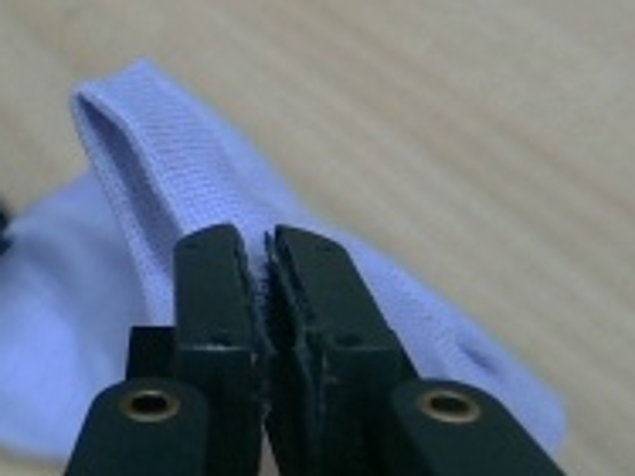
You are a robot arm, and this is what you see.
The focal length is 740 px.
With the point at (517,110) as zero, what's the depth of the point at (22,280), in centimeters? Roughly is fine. -5 cm
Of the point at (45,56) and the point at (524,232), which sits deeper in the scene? the point at (45,56)
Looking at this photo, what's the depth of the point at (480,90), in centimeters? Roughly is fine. 22 cm
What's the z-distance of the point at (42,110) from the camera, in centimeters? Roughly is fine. 22 cm
